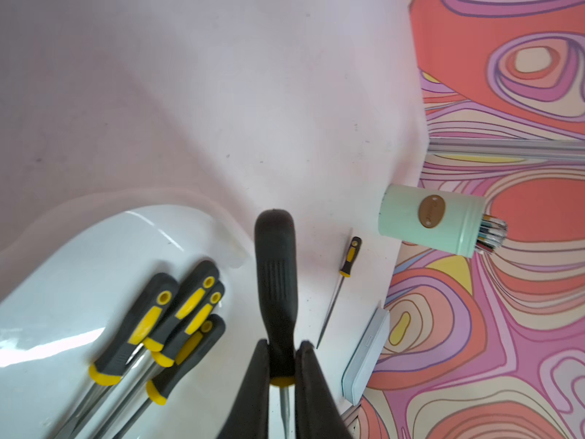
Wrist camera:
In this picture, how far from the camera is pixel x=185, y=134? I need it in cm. Looks like 15.3 centimetres.
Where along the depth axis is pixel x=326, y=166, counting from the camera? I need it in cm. The depth is 29.9 centimetres.
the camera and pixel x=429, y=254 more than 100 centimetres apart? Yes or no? No.
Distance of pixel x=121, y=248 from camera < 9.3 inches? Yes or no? Yes.
